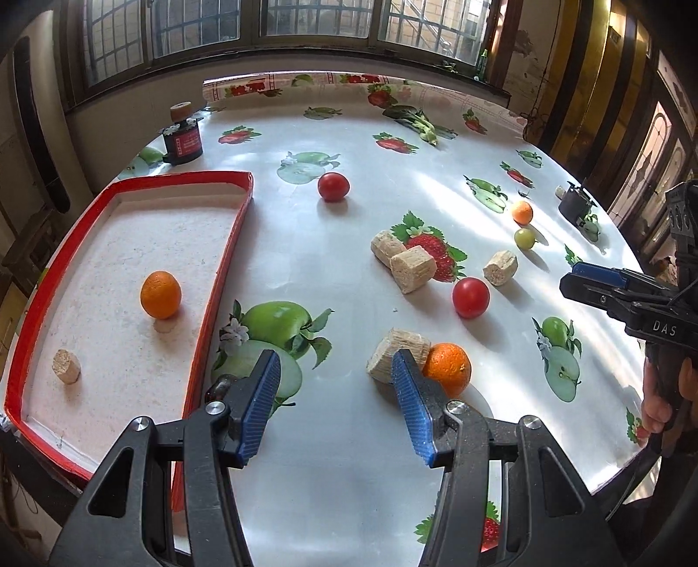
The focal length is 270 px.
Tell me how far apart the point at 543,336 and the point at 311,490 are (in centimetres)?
23.7

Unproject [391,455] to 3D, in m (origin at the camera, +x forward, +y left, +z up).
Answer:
(0.140, -0.034, -0.104)

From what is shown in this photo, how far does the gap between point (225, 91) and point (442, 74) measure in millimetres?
1141

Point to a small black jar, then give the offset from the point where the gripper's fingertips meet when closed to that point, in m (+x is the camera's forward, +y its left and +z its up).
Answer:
(182,139), offset (0.171, 0.222, 0.248)

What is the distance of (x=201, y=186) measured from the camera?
0.264 metres

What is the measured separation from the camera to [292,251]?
23.3cm

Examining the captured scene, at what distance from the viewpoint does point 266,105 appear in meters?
0.500

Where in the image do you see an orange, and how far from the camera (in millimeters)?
(449, 366), 146 millimeters

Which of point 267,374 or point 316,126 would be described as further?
point 316,126

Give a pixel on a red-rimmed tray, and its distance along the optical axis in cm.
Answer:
[227,261], 19.7 cm

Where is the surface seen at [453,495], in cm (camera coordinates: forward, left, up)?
(4.3, -2.7, -4.8)

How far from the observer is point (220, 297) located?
0.198 meters

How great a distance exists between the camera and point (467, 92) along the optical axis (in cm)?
101.1

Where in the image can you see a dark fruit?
[220, 386]

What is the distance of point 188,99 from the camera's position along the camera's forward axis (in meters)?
1.050

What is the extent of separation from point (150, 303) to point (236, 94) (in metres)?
0.510

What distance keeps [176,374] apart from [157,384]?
1.7cm

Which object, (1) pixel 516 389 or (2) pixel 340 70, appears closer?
(1) pixel 516 389

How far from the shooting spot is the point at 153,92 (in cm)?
95.6

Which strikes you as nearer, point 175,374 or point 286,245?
point 175,374

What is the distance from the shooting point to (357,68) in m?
0.993
